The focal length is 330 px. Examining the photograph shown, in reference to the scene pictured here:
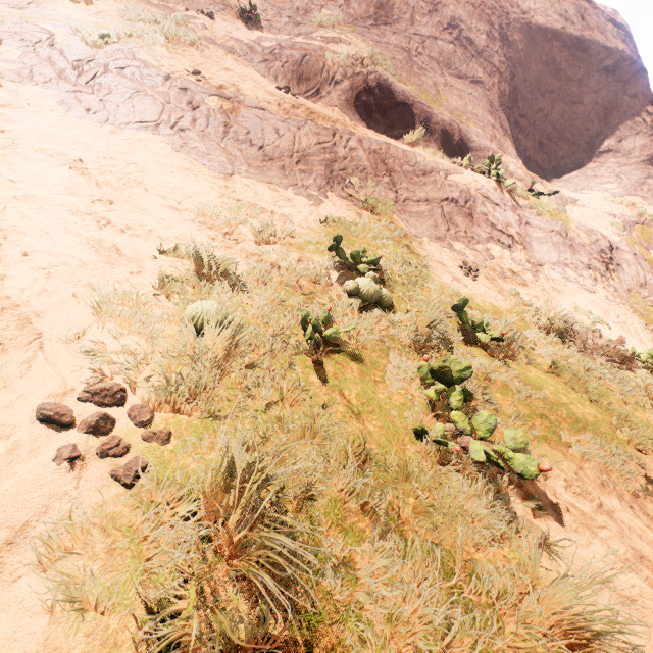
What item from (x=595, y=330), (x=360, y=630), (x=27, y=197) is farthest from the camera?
(x=595, y=330)

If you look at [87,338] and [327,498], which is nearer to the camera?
[327,498]

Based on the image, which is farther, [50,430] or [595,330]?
[595,330]

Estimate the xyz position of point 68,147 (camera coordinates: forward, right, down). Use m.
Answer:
(4.39, -3.47, -2.41)

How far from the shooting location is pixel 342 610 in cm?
128

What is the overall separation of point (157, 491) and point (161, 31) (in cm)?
932

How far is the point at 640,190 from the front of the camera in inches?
514

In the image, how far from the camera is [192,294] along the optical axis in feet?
8.89

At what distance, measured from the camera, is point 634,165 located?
44.9 ft

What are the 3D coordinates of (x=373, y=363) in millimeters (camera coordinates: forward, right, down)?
(2816, 409, 321)

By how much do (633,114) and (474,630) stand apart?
70.4 ft

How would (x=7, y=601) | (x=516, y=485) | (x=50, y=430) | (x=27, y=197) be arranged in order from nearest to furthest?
(x=7, y=601)
(x=50, y=430)
(x=516, y=485)
(x=27, y=197)

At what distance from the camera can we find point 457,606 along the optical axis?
4.70 feet

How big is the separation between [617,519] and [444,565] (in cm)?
164

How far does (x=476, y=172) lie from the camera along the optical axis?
767 centimetres

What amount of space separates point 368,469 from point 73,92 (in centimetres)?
756

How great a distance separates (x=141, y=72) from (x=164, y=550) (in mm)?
7496

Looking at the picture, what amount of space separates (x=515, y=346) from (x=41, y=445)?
4345mm

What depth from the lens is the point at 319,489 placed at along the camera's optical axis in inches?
63.3

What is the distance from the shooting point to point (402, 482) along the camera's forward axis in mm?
1830

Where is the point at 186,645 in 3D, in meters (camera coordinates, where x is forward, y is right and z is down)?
(1.03, -0.44, 1.00)

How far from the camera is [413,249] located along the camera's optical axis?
5.53 m
